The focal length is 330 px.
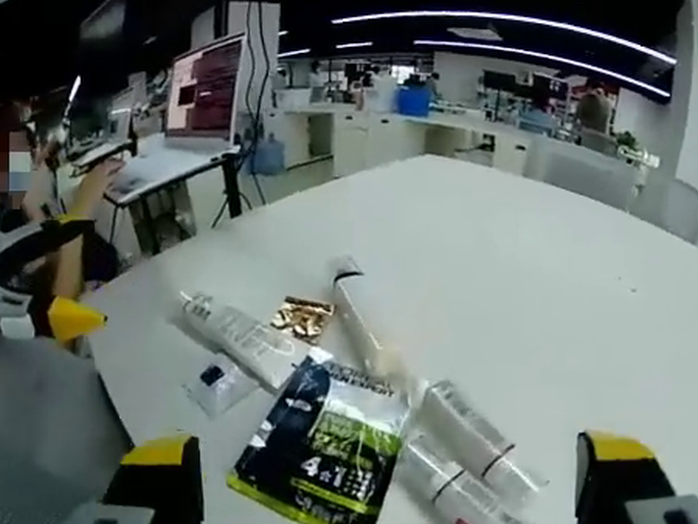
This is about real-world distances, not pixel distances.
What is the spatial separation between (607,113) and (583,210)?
334.2cm

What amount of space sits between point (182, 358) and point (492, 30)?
563.8 cm

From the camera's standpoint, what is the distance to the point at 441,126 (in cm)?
289.7

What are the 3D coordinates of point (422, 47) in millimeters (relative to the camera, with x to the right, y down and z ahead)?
(1099, -3669, 4549)

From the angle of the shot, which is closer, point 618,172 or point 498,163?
point 618,172

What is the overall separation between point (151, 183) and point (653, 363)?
77.4 cm

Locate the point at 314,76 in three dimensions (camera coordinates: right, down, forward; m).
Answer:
(-0.673, -3.159, 4.911)

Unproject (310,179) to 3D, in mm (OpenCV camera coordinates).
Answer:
(-411, -878, 3369)

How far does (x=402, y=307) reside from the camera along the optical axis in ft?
1.22

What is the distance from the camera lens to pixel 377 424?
0.774 feet

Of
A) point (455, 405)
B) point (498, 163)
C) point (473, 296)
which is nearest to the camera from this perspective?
point (455, 405)

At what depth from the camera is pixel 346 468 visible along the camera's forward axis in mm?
203

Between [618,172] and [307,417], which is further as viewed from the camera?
[618,172]

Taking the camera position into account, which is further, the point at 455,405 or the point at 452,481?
the point at 455,405

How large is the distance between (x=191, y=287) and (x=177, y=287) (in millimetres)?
25

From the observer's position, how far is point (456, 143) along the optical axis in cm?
316.2

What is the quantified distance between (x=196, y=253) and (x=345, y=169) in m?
2.76

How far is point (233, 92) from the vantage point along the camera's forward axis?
1.738 feet

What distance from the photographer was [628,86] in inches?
116.79

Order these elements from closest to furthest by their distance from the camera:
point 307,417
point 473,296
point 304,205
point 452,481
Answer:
point 452,481, point 307,417, point 473,296, point 304,205

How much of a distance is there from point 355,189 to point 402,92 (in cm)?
236.2

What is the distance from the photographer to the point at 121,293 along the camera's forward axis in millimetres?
413

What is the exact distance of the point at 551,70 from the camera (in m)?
3.70
